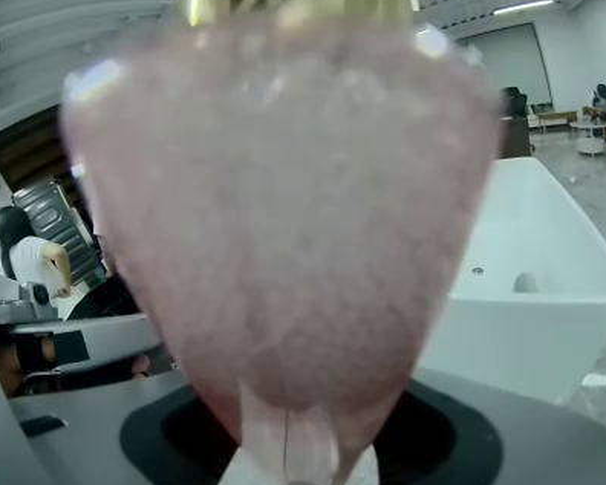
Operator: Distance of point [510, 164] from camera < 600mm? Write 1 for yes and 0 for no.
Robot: 0
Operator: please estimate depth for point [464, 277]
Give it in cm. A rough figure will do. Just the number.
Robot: 118
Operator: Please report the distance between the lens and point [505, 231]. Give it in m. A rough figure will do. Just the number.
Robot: 1.29
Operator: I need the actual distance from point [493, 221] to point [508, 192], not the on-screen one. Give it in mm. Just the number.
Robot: 243
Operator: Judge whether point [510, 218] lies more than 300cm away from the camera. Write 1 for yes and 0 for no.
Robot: 0
